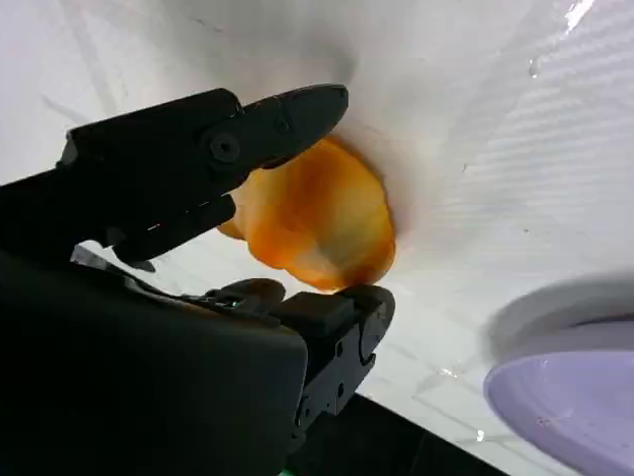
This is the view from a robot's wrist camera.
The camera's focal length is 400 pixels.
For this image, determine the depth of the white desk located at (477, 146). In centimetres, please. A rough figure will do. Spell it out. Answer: Thirteen centimetres.
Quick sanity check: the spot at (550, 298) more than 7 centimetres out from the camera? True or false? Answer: True.
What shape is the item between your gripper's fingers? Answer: It is roughly rounded, with a lumpy, uneven outline.
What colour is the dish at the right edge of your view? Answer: The dish is light purple.
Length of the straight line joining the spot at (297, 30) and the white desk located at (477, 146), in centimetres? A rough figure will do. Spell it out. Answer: Seven centimetres.
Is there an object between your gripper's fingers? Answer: Yes, there is.
